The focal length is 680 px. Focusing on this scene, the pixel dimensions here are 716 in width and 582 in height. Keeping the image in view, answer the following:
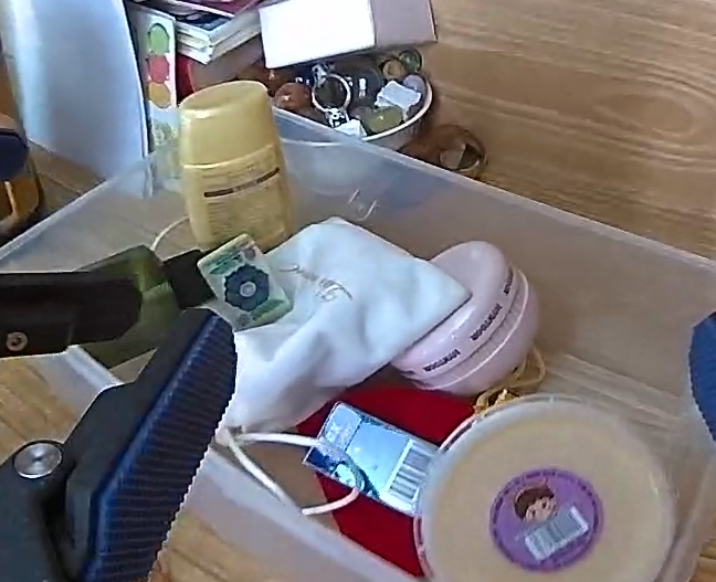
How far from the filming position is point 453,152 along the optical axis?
402 millimetres

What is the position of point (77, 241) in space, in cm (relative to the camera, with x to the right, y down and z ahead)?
(-12.0, -1.6, 27.5)

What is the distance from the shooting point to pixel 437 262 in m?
0.259

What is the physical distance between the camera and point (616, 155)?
0.369m

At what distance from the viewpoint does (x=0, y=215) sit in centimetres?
34.0

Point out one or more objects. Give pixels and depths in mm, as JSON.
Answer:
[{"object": "red pouch", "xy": [404, 423], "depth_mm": 250}, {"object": "tub", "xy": [548, 517], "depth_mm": 169}]

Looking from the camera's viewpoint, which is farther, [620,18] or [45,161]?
[45,161]

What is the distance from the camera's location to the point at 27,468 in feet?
0.262

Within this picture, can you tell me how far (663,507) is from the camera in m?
0.162

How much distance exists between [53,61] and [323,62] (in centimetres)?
18.2

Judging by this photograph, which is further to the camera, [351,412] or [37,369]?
[37,369]

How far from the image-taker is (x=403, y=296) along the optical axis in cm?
24.2

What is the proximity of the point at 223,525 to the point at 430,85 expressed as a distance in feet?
0.859

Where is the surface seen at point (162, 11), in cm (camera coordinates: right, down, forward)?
(-11.3, -14.9, 34.6)

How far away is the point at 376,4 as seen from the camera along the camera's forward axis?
0.320 m

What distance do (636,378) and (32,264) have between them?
25.8 centimetres

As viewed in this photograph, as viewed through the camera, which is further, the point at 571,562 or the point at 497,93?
the point at 497,93

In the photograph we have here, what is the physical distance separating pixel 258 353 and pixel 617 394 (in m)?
0.152
